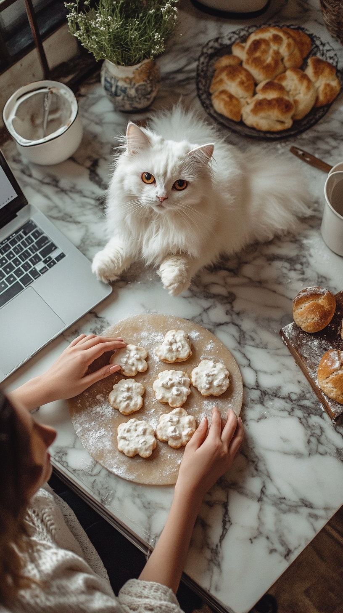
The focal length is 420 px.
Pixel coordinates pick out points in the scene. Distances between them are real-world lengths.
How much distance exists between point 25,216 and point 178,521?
76cm

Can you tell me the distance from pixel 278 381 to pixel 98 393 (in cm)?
40

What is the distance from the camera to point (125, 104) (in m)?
1.14

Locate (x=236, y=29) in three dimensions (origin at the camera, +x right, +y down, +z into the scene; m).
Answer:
(0.20, -0.83, 1.27)

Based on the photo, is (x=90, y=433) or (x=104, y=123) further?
(x=104, y=123)

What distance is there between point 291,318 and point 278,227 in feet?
0.75

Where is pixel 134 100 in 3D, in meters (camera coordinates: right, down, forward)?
(-0.10, -0.55, 1.13)

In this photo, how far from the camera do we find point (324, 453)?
873mm

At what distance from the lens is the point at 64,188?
3.67 ft

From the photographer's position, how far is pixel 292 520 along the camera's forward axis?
2.68ft

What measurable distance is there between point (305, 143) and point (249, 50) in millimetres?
292

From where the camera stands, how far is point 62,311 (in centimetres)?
97

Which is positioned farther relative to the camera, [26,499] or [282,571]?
[282,571]

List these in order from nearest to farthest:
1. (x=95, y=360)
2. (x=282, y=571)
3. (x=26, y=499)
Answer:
1. (x=26, y=499)
2. (x=282, y=571)
3. (x=95, y=360)

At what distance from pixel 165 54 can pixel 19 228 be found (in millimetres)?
735

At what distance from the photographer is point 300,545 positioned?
795 mm

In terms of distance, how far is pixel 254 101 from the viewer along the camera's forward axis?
1.10 metres

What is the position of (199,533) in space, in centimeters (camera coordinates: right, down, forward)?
(5, 44, 81)

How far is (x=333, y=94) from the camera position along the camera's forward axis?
111 centimetres

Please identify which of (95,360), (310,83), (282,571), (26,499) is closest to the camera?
(26,499)

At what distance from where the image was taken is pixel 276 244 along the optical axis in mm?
1083

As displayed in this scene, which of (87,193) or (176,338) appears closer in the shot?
(176,338)

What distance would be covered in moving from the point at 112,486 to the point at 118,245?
0.53 metres
